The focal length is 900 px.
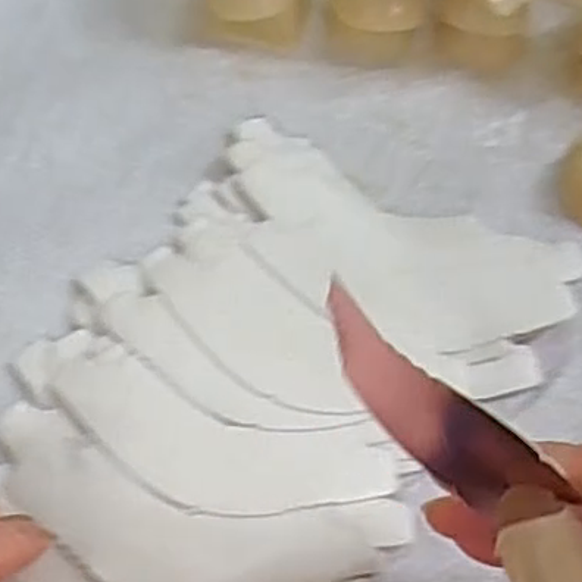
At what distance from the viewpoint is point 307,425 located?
0.298 metres

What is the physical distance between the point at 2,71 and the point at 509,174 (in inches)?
8.43

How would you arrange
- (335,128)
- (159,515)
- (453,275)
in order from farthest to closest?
(335,128), (453,275), (159,515)

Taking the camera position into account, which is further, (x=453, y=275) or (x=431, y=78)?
(x=431, y=78)

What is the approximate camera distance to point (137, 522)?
279mm

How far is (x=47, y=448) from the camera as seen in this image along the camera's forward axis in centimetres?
29.1

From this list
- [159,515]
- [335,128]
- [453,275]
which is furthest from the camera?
[335,128]

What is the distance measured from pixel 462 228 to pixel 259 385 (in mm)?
107

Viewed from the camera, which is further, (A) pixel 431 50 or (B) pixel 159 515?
(A) pixel 431 50

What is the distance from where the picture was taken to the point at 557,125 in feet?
1.271

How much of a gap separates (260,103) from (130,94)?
2.14 inches

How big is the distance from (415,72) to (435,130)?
0.030 m

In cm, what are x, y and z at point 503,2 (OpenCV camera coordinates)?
(8.5, -11.6, 37.3)

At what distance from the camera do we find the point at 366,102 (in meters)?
0.382

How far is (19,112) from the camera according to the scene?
36.5 centimetres

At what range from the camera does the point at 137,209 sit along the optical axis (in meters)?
0.347

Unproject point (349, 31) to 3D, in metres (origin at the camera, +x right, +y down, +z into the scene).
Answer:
(0.025, -0.112, 0.396)

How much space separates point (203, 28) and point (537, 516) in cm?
26.4

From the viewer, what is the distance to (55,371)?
0.307 meters

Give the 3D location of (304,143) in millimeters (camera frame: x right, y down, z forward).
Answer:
(5, -60, 368)

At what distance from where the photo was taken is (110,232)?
341 mm

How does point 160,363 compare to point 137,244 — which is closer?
point 160,363

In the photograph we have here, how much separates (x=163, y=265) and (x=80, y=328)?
1.52 inches
